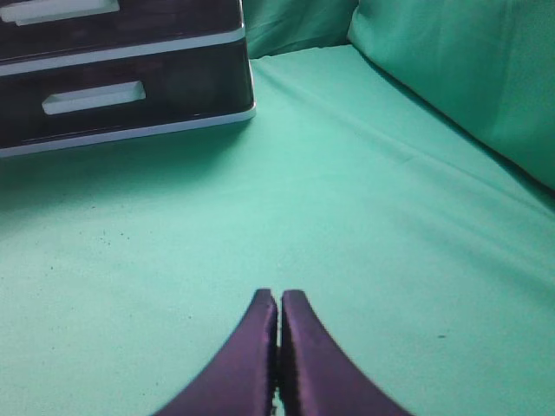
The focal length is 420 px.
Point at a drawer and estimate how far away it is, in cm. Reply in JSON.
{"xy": [170, 91], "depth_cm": 46.5}
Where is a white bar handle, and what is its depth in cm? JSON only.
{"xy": [107, 95], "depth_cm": 43.7}
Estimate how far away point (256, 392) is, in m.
0.069
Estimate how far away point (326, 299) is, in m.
0.287
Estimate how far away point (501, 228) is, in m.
0.317
